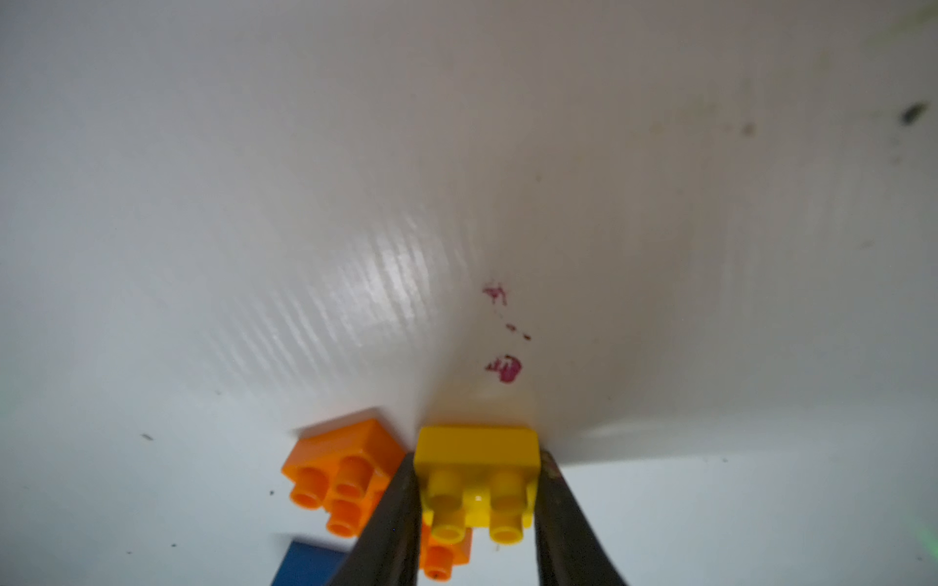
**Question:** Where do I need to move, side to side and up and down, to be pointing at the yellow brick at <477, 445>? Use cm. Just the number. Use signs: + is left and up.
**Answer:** [+0.0, +1.3]

